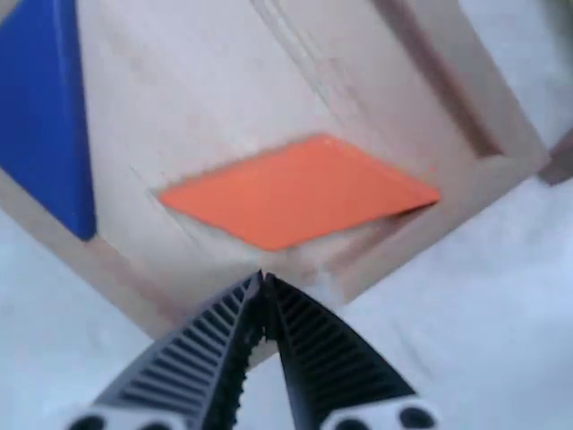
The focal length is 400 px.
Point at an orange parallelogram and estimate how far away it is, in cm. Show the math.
Position in the image: (300, 189)
Endpoints: (284, 145), (312, 238)
Apparent span = √((312 - 284)² + (238 - 145)²) = 97 px
Real span ≈ 3.0 cm
Distance = focal length × real span / apparent span = 400 × 3.0 / 97 = 12.4 cm
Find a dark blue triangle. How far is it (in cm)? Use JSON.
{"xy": [44, 108], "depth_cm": 11.0}
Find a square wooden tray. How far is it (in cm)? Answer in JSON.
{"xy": [448, 80], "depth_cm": 10.8}
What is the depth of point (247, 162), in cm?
11.7
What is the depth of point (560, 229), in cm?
12.2
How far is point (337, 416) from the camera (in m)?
0.075
